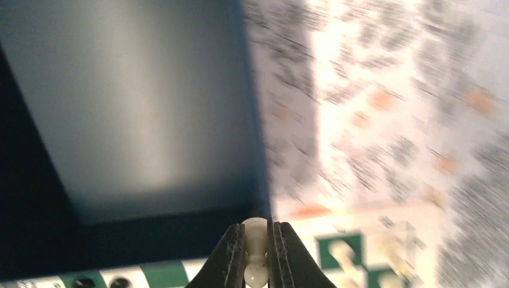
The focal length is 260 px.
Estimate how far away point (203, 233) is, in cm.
18.1
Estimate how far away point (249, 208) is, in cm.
19.3
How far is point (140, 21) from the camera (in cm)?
15.4
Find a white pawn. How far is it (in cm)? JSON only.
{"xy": [341, 252], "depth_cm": 20.6}
